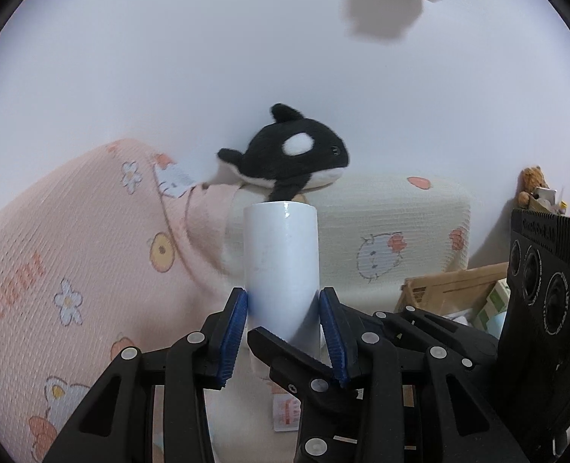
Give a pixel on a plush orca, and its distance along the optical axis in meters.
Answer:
(288,152), 0.350 meters

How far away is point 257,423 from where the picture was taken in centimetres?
28.2

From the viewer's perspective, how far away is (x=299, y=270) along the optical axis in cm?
12.0

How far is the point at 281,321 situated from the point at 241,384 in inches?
13.04

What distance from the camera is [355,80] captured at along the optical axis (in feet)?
1.23

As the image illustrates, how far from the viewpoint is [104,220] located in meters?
0.28

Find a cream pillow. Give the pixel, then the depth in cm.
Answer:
(386, 224), 40.5 cm

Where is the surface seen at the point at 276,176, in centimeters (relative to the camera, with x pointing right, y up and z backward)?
(-1.3, 8.8, -36.2)

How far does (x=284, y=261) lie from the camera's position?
11.8cm

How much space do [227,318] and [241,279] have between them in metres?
0.38

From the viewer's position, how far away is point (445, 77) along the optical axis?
1.139 feet

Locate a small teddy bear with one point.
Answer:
[532, 181]

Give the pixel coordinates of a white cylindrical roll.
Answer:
(280, 262)

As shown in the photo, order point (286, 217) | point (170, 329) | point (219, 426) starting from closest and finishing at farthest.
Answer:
point (286, 217)
point (219, 426)
point (170, 329)

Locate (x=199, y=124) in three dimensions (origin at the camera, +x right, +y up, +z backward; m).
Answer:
(-0.175, 0.218, -0.413)

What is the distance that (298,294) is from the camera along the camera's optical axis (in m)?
0.12

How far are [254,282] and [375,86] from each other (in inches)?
18.01

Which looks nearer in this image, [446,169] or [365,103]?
[365,103]

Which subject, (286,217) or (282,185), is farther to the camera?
(282,185)

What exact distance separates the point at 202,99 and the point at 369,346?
478mm

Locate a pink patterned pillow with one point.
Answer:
(76,247)

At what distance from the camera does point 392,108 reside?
401mm
